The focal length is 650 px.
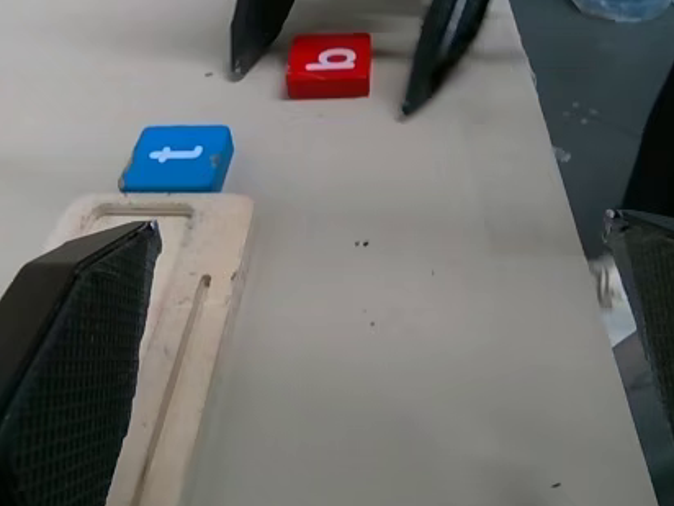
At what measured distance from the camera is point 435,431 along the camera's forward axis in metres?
0.15

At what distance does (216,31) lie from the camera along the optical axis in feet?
0.91

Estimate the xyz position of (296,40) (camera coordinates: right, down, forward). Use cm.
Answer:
(-1.6, -8.5, 25.4)

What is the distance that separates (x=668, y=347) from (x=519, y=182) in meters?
0.12

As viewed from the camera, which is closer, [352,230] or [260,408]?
[260,408]

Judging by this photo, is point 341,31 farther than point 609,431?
Yes

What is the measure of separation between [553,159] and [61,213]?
0.526 feet

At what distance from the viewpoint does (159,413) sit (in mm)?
153

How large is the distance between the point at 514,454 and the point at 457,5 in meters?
0.16

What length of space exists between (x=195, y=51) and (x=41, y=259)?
210mm

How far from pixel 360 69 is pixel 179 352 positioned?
0.13 meters

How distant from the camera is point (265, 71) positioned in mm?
254

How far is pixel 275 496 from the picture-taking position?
0.461ft

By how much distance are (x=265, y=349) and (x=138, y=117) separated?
0.12 meters

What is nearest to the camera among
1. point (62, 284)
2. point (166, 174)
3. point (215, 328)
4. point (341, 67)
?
point (62, 284)

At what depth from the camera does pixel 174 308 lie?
0.17 m

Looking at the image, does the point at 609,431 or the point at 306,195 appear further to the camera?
the point at 306,195

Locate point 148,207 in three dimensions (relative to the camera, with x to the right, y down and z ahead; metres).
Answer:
(-0.059, -0.014, 0.200)

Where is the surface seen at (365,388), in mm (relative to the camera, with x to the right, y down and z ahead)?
(7, 32, 157)

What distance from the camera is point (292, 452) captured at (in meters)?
0.15

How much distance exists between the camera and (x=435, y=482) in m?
0.14

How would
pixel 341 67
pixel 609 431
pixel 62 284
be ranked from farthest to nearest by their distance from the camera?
pixel 341 67 → pixel 609 431 → pixel 62 284

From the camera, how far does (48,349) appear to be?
65mm
